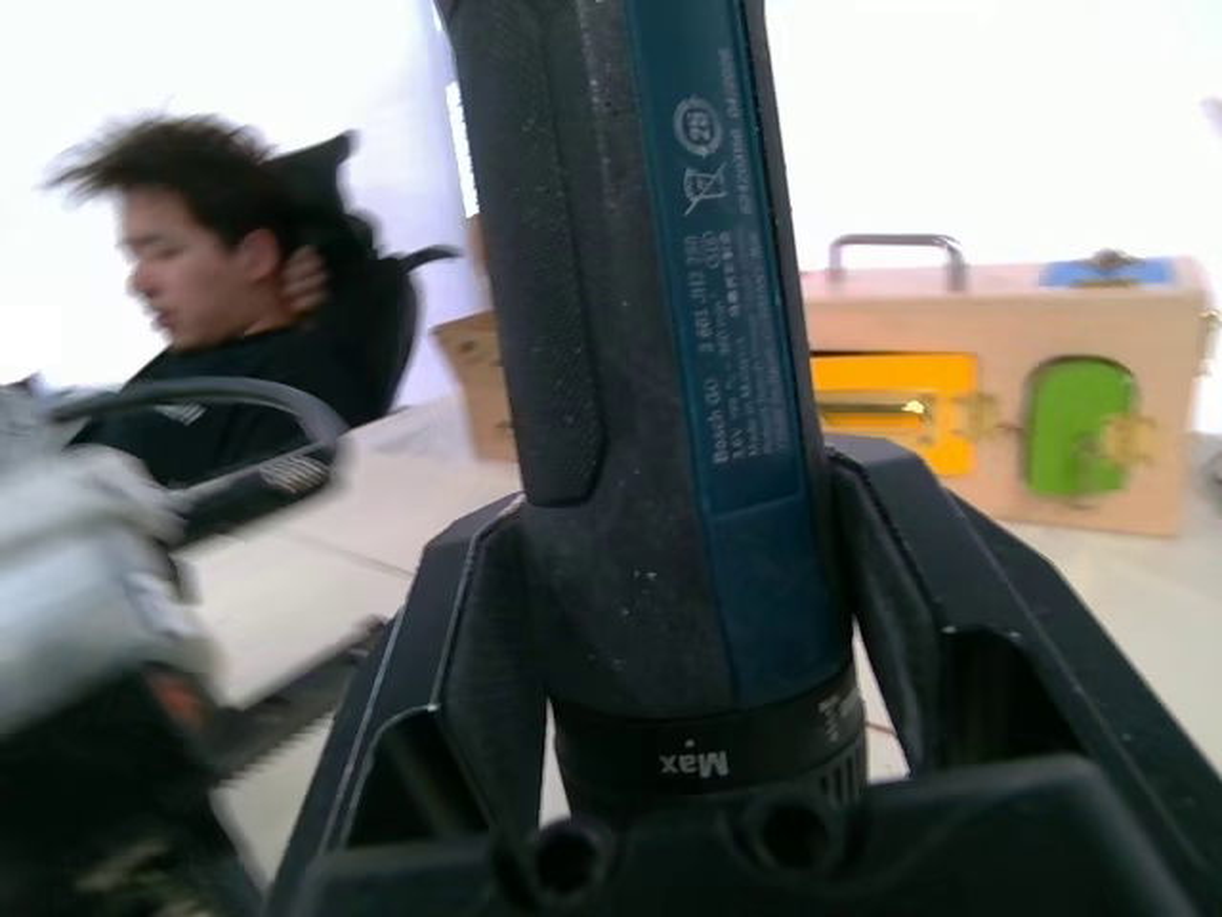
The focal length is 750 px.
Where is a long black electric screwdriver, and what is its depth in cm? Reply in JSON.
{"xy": [690, 616], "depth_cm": 7.6}
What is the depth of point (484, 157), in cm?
7.4
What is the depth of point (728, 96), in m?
0.071
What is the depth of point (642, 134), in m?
0.069
